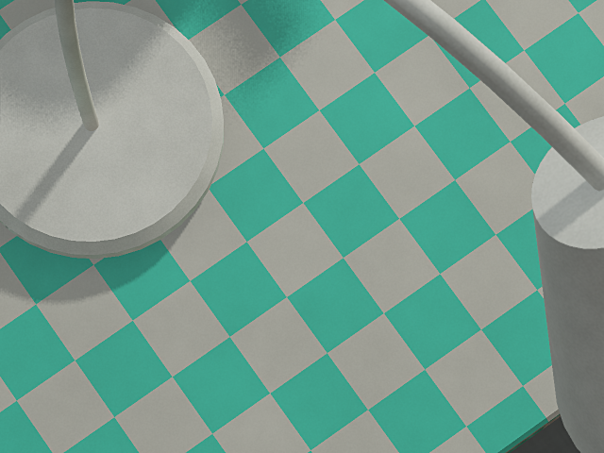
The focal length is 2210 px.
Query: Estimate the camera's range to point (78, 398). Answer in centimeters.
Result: Its depth is about 99.0 centimeters.
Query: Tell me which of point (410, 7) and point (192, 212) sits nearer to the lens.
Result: Point (410, 7) is the nearer one.
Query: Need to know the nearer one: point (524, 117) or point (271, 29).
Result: That's point (524, 117).
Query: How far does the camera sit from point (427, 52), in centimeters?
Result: 102.6 centimeters or so.
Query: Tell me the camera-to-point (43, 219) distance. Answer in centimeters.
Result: 99.0 centimeters or so.
